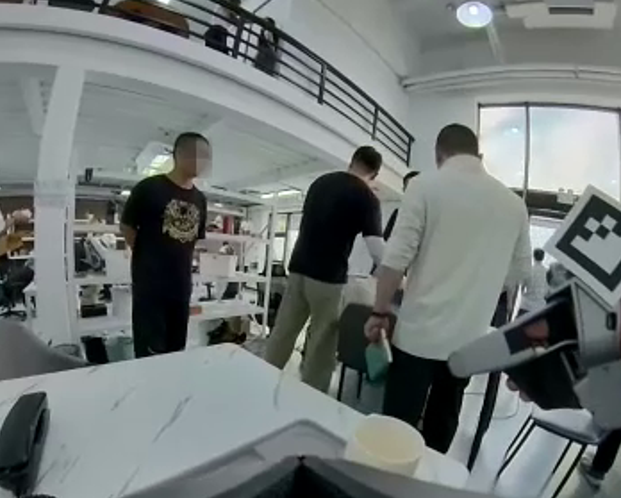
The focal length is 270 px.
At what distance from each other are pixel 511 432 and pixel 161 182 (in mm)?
2878

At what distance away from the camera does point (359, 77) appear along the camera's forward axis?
428.3 centimetres

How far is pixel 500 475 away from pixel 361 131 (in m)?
4.096

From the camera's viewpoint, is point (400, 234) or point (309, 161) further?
point (309, 161)

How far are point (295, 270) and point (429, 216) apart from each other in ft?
2.994

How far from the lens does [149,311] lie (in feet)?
4.109

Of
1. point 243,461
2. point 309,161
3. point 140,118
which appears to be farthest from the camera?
point 309,161

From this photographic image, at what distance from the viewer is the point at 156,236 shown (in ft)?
4.284

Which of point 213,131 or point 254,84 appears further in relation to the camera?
point 213,131

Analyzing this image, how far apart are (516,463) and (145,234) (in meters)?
2.618

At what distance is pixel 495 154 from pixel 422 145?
1.362m

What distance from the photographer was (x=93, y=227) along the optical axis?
1.740 metres

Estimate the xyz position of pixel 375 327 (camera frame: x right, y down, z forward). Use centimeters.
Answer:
(23.3, 26.9, 90.9)

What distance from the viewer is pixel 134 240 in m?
1.322

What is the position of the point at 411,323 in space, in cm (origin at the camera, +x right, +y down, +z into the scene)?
(35.5, 24.8, 88.4)

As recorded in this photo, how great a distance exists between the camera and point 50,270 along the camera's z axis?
4.961ft

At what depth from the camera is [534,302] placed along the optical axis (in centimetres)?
332.3

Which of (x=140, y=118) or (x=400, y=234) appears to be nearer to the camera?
(x=400, y=234)

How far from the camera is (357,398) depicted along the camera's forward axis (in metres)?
1.848

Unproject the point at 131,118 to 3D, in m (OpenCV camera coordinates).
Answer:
(-2.202, -1.784, 3.034)

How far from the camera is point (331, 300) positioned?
1564 millimetres

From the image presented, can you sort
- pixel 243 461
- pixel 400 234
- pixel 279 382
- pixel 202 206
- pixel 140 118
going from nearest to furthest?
1. pixel 243 461
2. pixel 279 382
3. pixel 400 234
4. pixel 202 206
5. pixel 140 118

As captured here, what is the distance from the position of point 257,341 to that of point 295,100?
9.027ft
